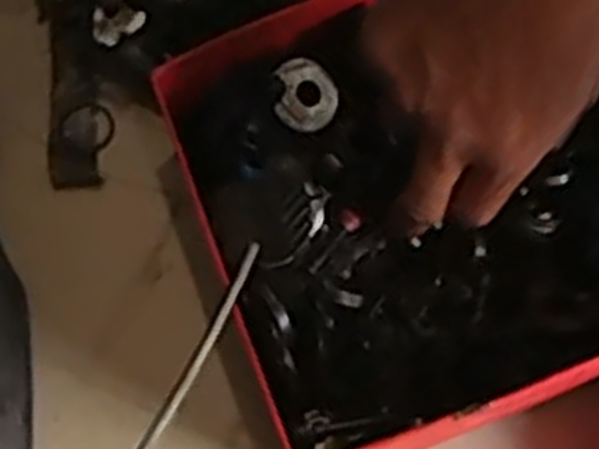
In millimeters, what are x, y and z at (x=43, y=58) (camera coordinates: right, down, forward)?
(-139, -92, 607)

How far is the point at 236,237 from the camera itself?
0.501 meters

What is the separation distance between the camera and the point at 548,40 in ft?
1.277

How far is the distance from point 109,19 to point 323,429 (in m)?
0.235

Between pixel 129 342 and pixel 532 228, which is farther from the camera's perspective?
pixel 129 342

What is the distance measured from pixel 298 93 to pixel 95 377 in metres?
0.176

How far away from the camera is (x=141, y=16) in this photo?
0.566m

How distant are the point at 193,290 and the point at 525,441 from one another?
0.183 metres

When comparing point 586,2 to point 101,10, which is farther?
point 101,10

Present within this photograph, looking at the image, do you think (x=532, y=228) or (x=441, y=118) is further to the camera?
(x=532, y=228)

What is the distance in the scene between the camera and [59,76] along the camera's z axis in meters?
0.595

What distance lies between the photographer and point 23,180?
58.3 cm

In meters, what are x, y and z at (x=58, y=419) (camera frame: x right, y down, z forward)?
(-0.119, 0.097, 0.551)

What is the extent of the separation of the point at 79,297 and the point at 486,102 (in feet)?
0.848

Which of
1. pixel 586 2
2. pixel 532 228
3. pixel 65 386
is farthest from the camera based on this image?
pixel 65 386

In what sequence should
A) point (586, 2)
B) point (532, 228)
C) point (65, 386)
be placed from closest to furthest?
point (586, 2), point (532, 228), point (65, 386)

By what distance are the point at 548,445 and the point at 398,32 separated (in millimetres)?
225

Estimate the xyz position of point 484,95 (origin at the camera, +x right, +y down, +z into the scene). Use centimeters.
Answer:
(7.0, -4.9, 40.3)

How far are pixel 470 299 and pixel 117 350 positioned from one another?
0.181 meters

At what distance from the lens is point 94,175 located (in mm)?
576

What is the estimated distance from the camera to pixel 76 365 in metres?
0.558

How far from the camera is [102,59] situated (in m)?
0.564

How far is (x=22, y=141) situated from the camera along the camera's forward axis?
1.933 ft
